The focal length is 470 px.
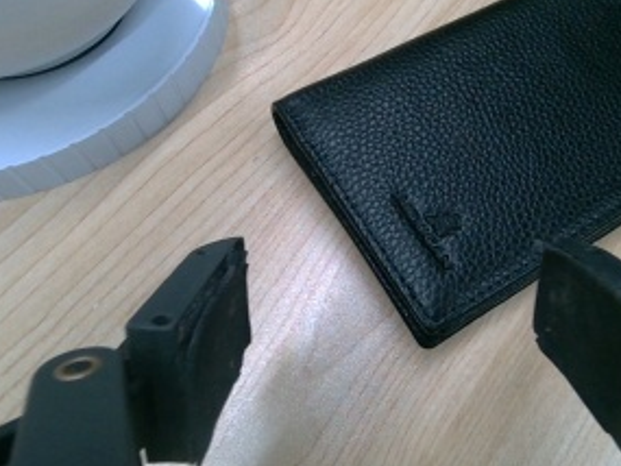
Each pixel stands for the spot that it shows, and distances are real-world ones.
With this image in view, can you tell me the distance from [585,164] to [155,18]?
0.526ft

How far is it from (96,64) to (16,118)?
0.033 meters

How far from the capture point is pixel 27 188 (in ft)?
0.540

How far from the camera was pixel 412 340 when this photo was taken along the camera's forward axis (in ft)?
0.455

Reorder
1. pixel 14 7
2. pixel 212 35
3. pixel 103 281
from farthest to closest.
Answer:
1. pixel 212 35
2. pixel 103 281
3. pixel 14 7

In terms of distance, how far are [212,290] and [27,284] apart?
9.9 centimetres

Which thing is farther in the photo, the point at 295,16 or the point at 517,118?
the point at 295,16

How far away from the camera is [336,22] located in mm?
196

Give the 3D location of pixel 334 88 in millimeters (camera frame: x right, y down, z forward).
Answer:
(8, -49, 161)

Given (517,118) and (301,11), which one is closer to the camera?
(517,118)

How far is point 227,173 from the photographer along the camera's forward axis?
0.548 ft

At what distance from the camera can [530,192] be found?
142 mm

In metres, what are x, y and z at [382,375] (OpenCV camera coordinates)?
(0.021, 0.041, 0.135)

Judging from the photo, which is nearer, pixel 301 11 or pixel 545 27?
pixel 545 27

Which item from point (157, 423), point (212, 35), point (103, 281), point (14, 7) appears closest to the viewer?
point (157, 423)

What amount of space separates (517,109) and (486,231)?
47mm

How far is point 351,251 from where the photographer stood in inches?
5.98

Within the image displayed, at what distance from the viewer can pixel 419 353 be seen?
0.449 ft

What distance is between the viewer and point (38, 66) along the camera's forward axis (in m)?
0.155

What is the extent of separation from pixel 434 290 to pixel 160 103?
0.374ft

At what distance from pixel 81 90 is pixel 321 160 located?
0.088 m

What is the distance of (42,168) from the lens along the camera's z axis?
16.0 centimetres

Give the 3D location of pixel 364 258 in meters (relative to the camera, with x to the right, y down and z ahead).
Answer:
(0.017, 0.008, 0.148)
